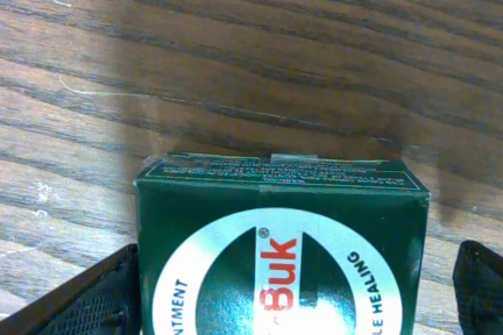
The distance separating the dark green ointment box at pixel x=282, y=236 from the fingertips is 2.1 centimeters.
